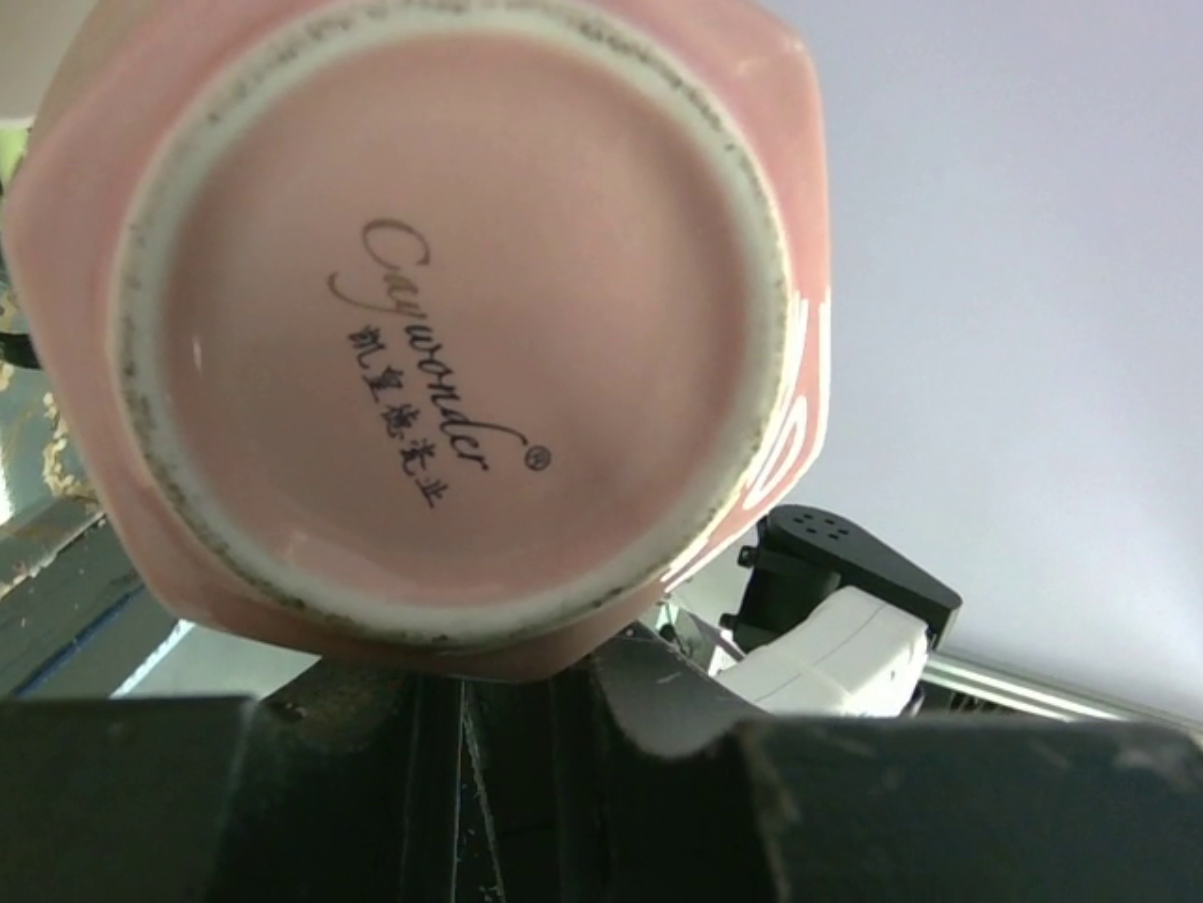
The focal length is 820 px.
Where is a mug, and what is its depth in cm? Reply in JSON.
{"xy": [420, 273], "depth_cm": 7.5}
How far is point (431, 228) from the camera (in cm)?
7.3
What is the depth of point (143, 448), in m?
0.079
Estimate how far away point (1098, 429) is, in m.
0.729
